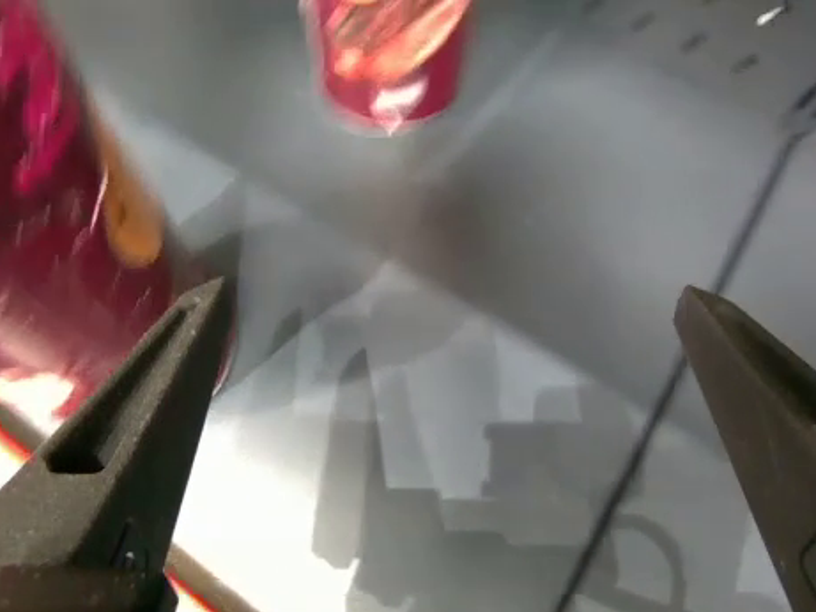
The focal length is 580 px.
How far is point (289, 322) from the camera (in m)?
0.23
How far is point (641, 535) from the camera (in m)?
0.20
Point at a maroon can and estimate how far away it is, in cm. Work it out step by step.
Position in the image: (390, 43)
Opposite edges: (321, 67), (461, 67)
Size in pixels = 461 - 321 = 140 px
Real size ≈ 6.1 cm
Distance from the camera = focal length * real size / size in pixels = 580 * 6.1 / 140 = 25.3 cm
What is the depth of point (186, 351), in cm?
9.5
